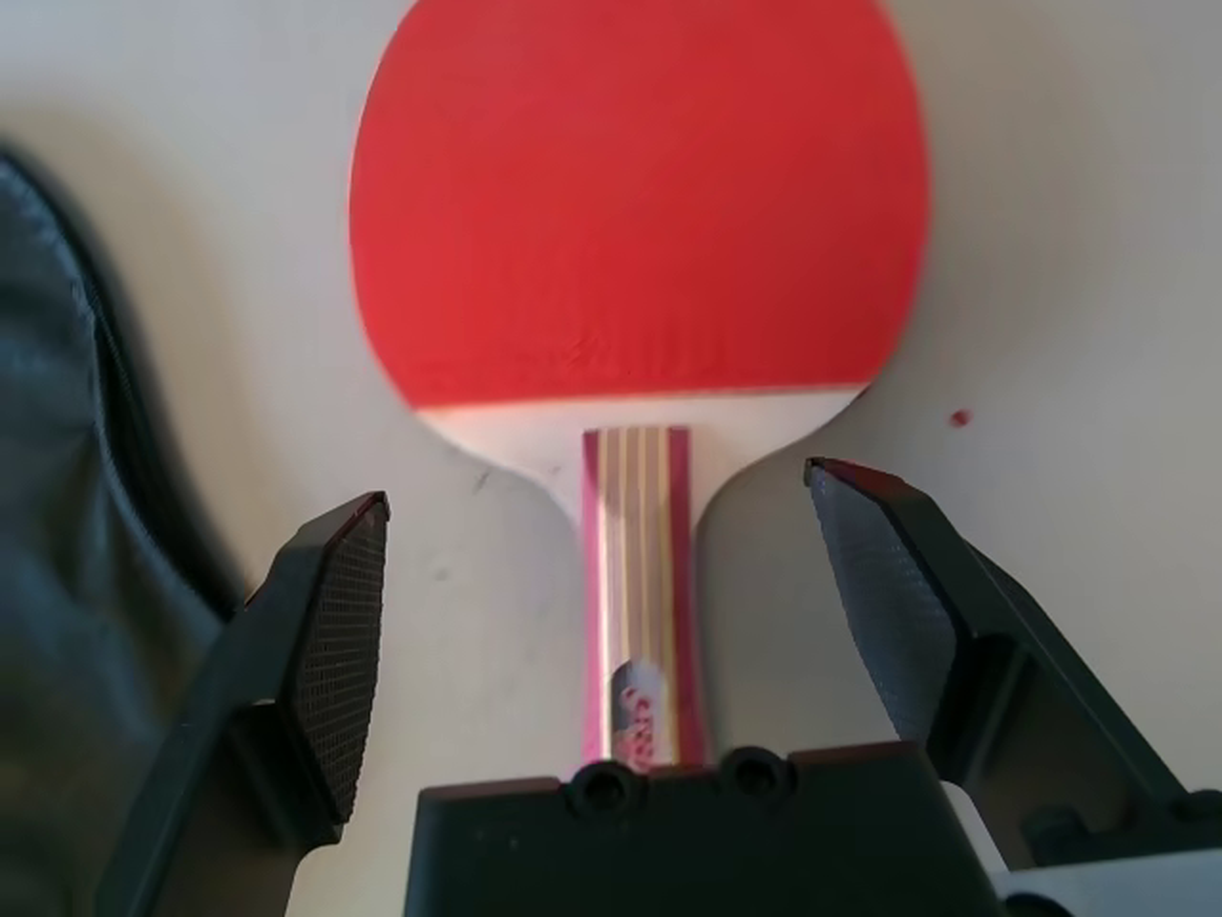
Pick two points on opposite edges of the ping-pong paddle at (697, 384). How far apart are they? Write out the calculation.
True size ≈ 12.4 cm
Opposite edges: (396, 384), (865, 384)
Size in pixels = 865 - 396 = 469 px
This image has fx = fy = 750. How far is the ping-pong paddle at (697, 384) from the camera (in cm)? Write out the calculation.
Depth = focal length · true size / size in pixels = 750 · 12.4 / 469 = 19.8 cm
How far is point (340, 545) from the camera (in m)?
0.106
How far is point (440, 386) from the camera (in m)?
0.205
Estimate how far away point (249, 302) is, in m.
0.230
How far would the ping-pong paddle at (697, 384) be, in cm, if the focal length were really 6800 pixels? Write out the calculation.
Depth = focal length · true size / size in pixels = 6800 · 12.4 / 469 = 179.8 cm
